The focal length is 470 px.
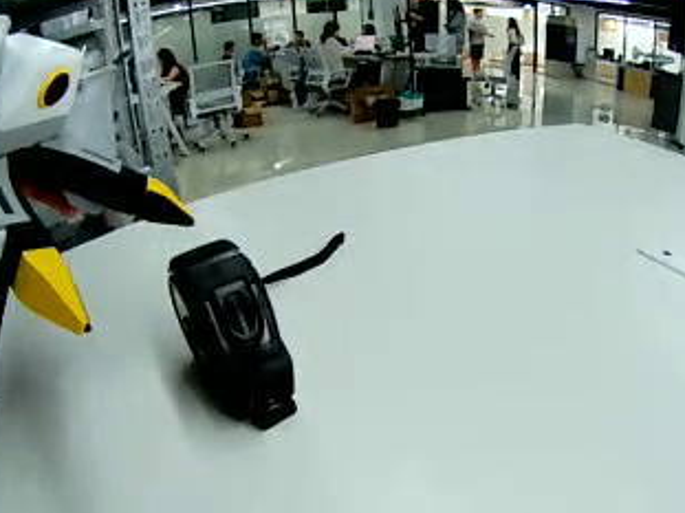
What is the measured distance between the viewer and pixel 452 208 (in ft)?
1.66

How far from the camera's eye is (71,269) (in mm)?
470

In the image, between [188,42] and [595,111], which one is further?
[188,42]

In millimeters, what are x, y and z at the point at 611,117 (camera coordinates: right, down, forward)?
(3067, -1749, 4650)

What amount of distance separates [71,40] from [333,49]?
11.869ft

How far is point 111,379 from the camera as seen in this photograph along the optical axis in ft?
0.95

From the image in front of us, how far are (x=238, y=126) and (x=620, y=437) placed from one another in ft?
16.26

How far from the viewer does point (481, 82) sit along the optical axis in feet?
17.30

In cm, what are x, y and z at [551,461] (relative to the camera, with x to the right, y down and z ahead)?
(10.6, 10.0, 20.1)

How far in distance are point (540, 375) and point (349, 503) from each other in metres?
0.14

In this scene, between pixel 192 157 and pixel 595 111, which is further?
pixel 595 111

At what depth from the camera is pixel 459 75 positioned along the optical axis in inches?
189.95

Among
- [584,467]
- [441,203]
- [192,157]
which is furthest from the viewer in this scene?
[192,157]

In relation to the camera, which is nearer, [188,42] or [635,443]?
[635,443]

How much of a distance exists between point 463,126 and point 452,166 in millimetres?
3944

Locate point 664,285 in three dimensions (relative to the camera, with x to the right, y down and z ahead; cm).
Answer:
(28.1, 1.4, 34.0)

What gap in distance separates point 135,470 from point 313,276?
216 millimetres

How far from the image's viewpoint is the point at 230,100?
3901mm

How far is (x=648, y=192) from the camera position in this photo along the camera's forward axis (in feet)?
1.84

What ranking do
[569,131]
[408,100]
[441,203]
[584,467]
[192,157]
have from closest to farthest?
[584,467] < [441,203] < [569,131] < [192,157] < [408,100]

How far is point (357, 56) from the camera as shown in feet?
16.33

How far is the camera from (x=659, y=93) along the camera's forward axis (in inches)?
168.77

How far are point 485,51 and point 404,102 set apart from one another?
175.6cm
